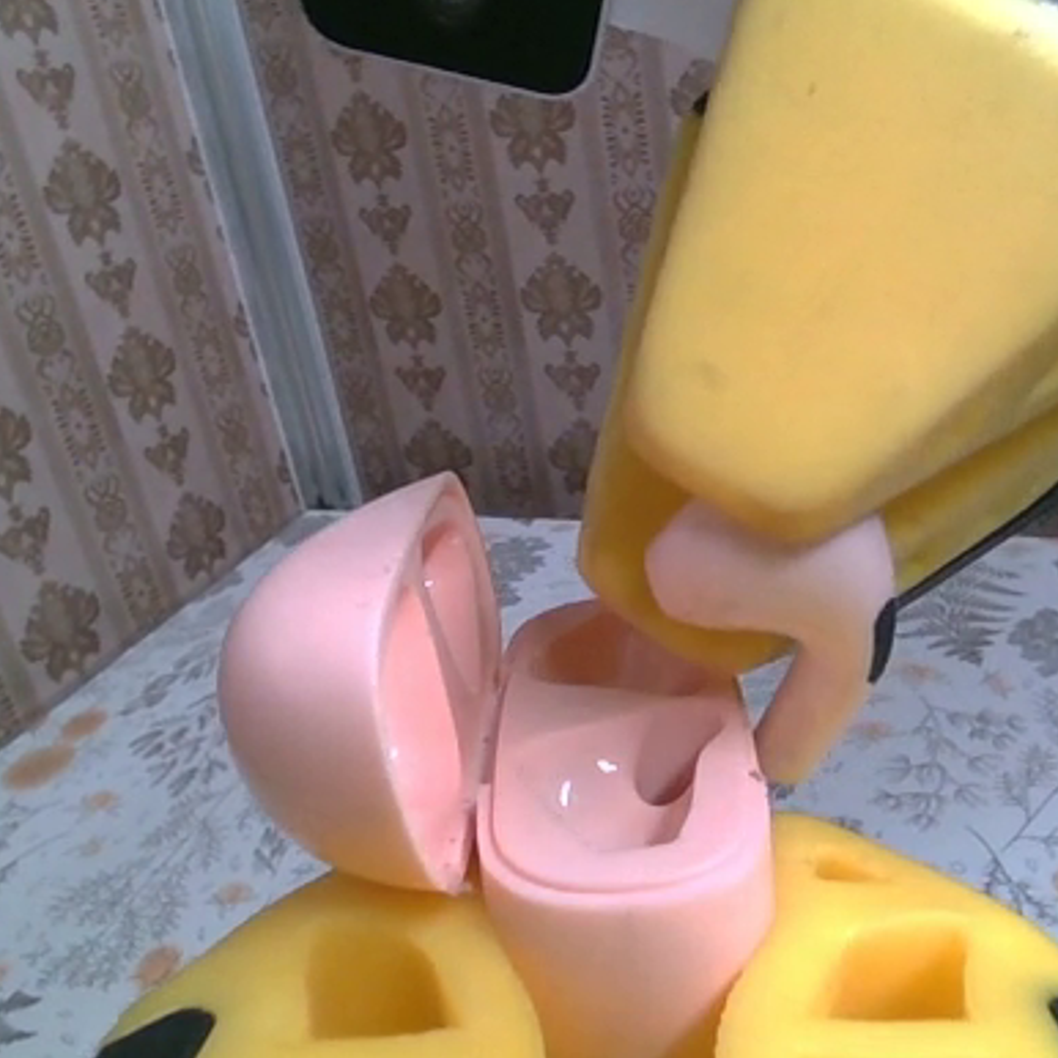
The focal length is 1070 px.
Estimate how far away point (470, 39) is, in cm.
14.4
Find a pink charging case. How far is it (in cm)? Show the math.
Pixel: (585, 760)
Opposite edges: (301, 546), (733, 982)
Span in the image = sqrt((733 - 301)**2 + (982 - 546)**2) = 614 px
Actual span ~ 4.2 cm
Distance from the camera = focal length * actual span / span in the image = 1070 * 4.2 / 614 = 7.3 cm
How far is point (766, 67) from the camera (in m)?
0.06
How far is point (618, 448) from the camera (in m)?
0.08
